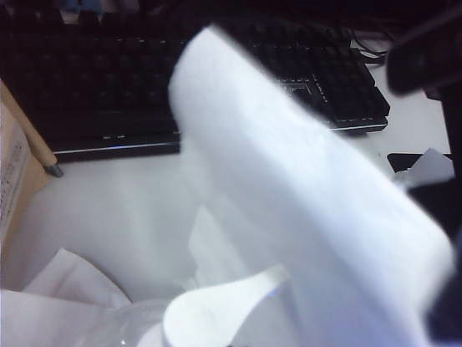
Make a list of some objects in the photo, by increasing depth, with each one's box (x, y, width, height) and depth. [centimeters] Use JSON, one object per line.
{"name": "cardboard box", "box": [0, 102, 48, 160], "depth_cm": 24.7}
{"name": "white tissue", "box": [23, 248, 108, 61], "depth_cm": 24.9}
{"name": "black keyboard", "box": [0, 6, 389, 155], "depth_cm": 30.1}
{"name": "white tissue", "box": [394, 148, 60, 41], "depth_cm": 31.9}

